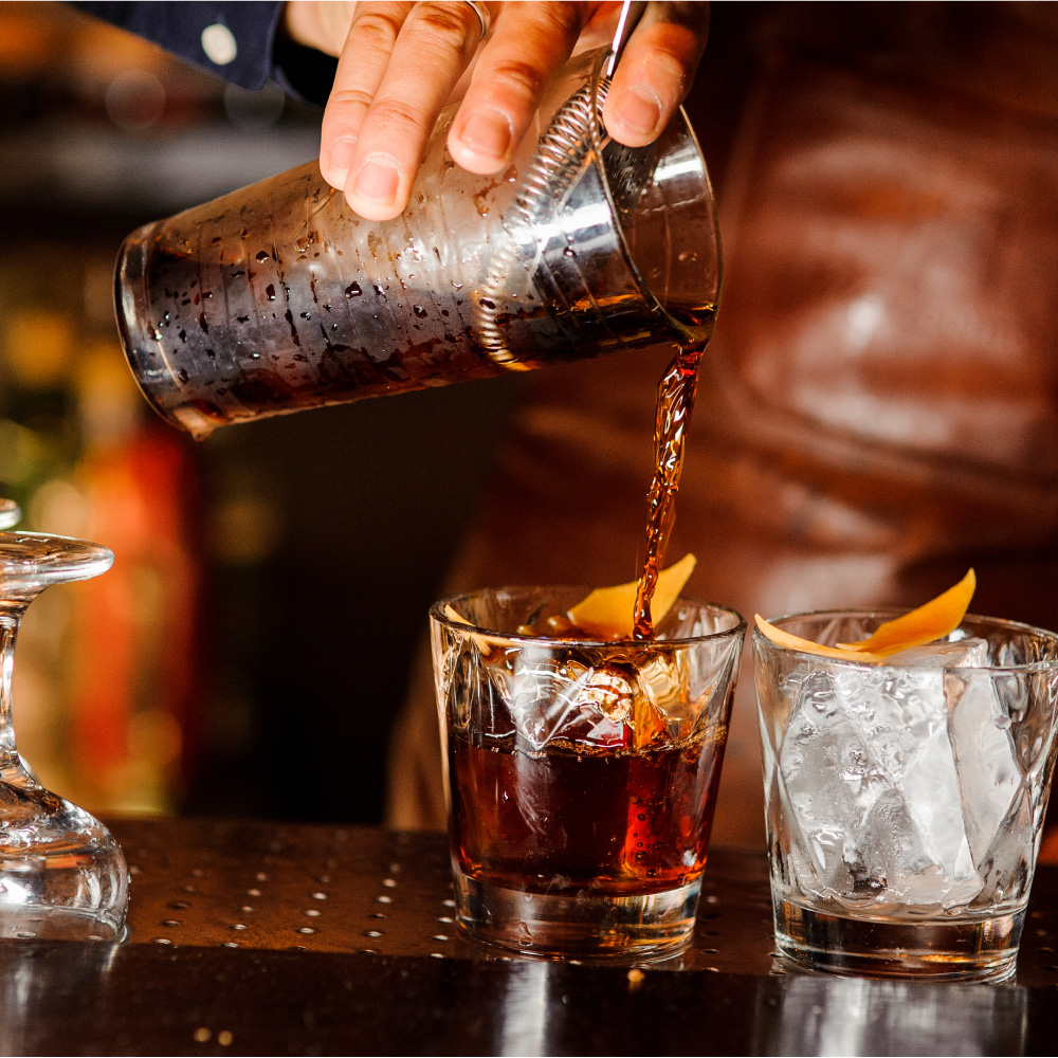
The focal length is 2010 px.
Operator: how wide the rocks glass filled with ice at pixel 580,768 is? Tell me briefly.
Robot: About 7.2 centimeters across.
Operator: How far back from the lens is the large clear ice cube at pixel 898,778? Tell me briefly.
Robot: Depth: 51.7 centimeters.
